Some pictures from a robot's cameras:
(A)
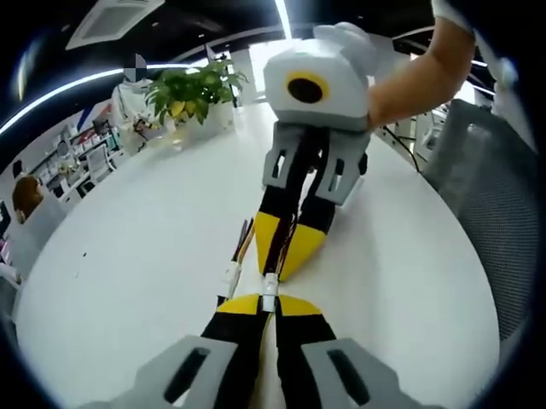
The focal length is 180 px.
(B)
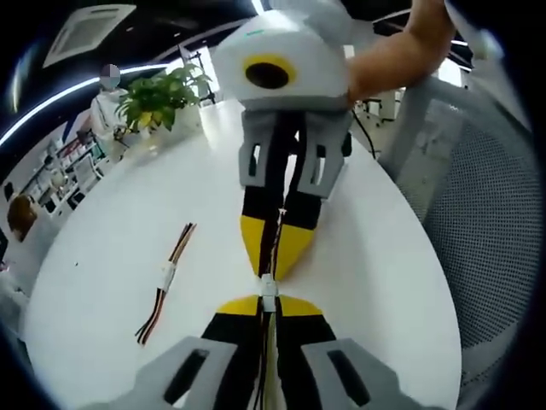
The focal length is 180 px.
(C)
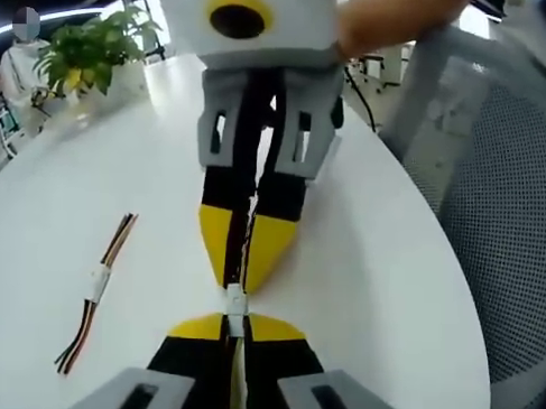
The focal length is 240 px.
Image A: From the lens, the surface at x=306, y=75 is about 0.085 m away.
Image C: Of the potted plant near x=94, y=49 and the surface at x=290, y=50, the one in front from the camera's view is the surface at x=290, y=50.
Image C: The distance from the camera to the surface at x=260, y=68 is 0.115 m.
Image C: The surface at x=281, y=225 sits 0.117 m from the camera.
